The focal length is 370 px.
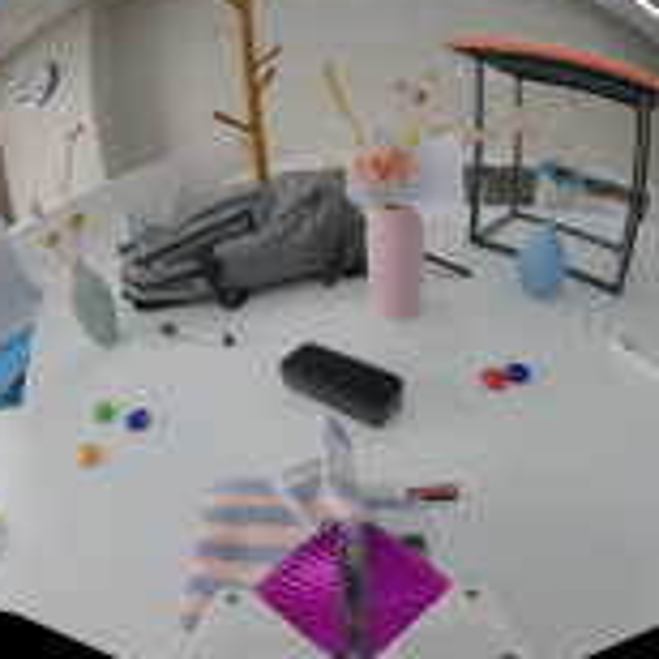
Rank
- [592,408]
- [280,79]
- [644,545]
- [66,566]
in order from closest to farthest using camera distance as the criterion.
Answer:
1. [644,545]
2. [66,566]
3. [592,408]
4. [280,79]

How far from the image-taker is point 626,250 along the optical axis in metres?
0.516

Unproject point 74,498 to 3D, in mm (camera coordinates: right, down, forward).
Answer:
(-279, 166, 300)

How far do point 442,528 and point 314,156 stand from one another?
2320 mm

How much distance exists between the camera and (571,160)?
234.9cm

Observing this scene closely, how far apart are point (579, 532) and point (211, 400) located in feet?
1.325

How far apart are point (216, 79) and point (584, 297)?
253.5 centimetres

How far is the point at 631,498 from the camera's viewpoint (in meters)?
0.234

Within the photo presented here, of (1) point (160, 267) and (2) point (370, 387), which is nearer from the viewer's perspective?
(2) point (370, 387)

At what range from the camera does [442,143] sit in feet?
4.580

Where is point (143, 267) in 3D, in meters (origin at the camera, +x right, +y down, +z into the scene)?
(-0.323, -0.118, 0.591)

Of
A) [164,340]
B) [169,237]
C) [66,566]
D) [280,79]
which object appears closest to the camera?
[66,566]

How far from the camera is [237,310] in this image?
593 mm

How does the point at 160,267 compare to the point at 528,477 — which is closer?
the point at 528,477

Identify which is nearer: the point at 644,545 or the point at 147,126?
the point at 644,545

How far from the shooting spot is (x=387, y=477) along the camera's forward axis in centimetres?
30.5

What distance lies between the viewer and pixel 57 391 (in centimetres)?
46.7

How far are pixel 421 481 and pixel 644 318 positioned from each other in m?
0.538

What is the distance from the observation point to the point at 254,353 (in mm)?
486

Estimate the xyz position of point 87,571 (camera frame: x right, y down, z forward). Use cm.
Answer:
(-22.8, 20.6, 22.9)

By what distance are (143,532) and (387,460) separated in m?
0.237

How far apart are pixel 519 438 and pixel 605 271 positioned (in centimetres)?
56.8

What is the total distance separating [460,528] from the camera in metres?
0.251
